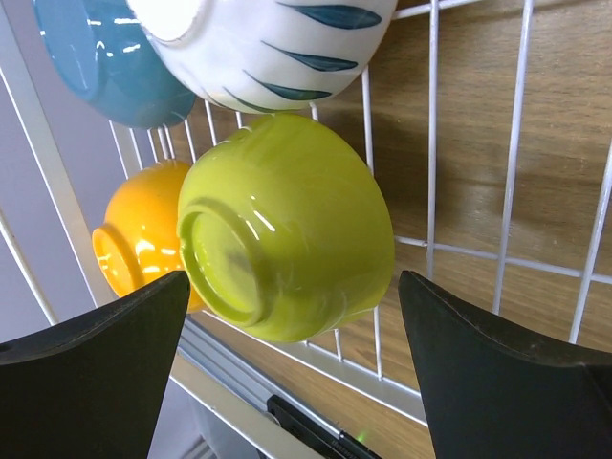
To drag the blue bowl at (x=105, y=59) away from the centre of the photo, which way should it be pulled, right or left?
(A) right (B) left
(B)
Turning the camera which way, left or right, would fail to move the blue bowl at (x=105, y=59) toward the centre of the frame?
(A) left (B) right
(B)
